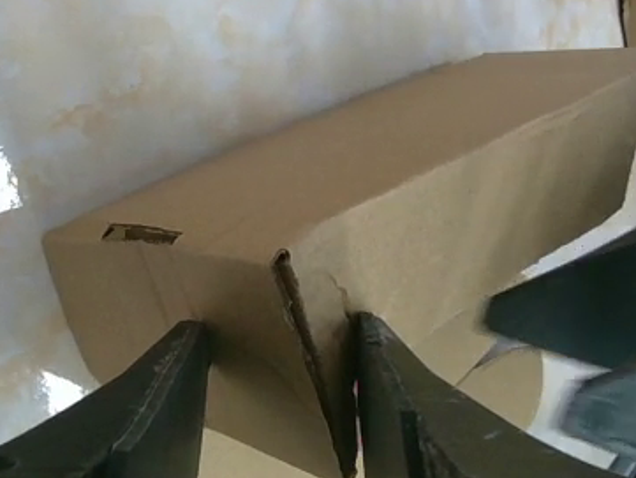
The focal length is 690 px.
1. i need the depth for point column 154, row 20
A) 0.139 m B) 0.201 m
B)
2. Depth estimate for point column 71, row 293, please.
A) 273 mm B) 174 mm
B)
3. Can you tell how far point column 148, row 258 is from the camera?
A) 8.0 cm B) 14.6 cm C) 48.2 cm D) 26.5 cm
B)
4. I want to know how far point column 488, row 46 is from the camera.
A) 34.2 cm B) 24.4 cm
A)
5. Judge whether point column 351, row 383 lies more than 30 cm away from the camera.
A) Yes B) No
B)
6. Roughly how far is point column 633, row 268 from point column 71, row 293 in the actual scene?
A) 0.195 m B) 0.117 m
A)
